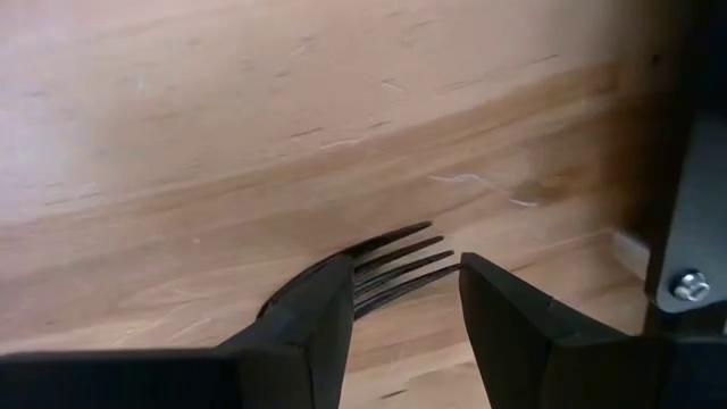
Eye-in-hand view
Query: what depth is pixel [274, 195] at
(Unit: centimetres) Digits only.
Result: 10
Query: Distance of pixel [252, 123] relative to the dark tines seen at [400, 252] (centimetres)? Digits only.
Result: 6
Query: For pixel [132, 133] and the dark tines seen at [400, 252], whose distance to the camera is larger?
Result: dark tines seen at [400, 252]
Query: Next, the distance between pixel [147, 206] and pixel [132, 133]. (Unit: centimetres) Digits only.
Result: 2
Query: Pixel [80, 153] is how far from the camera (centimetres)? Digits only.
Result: 9
